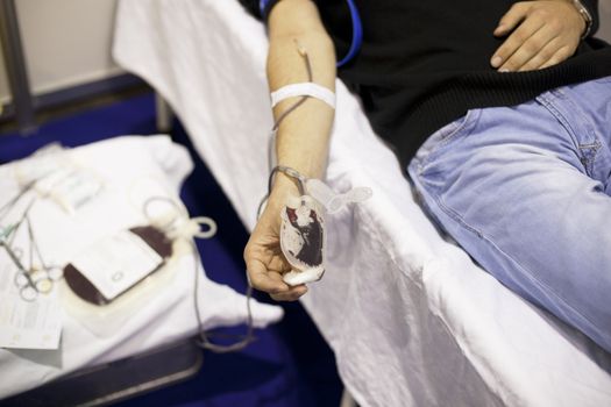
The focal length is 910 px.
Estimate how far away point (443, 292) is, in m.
1.09
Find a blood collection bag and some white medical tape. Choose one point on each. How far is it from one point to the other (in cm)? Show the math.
Blood collection bag: pixel (116, 264), depth ~ 128.0 cm
White medical tape: pixel (304, 92), depth ~ 126.3 cm
Offset across the image ~ 35.7 cm
Depth offset = 128.0 - 126.3 = 1.7 cm
Total distance = sqrt(offset across the image**2 + depth offset**2) = sqrt(35.7**2 + 1.7**2) = 35.7 cm
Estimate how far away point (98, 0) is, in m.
1.87
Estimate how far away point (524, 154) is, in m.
1.16
